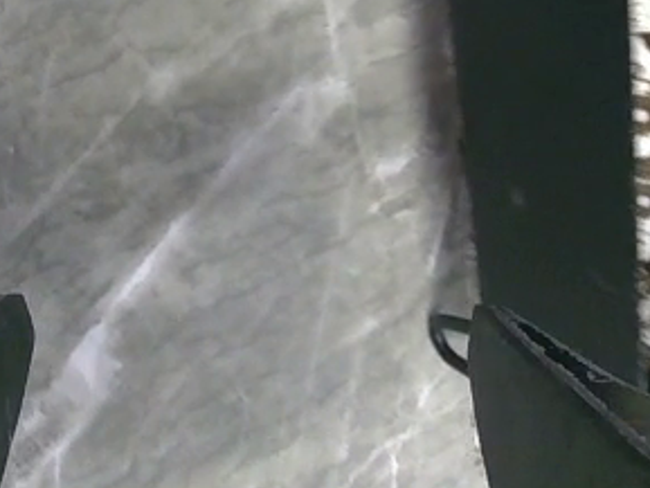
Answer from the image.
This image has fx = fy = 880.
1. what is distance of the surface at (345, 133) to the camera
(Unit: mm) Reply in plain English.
Along the camera's viewing axis, the surface at (345, 133) is 224 millimeters out.
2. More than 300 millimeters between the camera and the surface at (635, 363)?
No.
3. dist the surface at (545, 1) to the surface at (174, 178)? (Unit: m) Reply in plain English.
The distance separating the surface at (545, 1) and the surface at (174, 178) is roughly 0.089 meters.
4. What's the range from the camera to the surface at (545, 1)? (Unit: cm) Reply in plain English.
Seen from the camera, the surface at (545, 1) lies at a depth of 16.9 centimeters.
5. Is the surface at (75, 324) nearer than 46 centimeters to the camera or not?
Yes.
